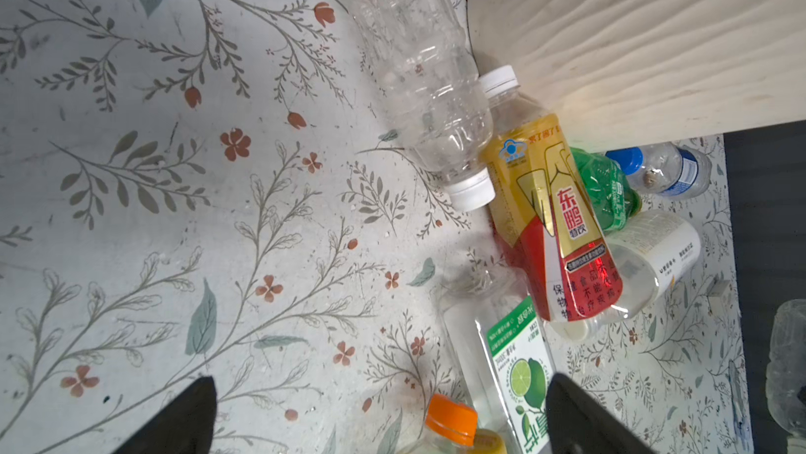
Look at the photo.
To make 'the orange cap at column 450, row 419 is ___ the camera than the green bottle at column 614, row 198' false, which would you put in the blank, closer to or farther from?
farther from

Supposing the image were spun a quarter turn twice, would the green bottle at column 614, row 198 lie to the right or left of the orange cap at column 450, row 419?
left

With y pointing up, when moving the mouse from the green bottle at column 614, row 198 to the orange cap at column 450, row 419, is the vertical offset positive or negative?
negative

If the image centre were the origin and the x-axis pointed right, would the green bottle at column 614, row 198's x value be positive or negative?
positive

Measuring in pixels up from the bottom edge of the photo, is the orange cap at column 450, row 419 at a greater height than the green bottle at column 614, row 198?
no

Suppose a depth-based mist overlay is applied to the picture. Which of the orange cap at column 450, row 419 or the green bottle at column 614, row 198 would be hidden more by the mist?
the green bottle

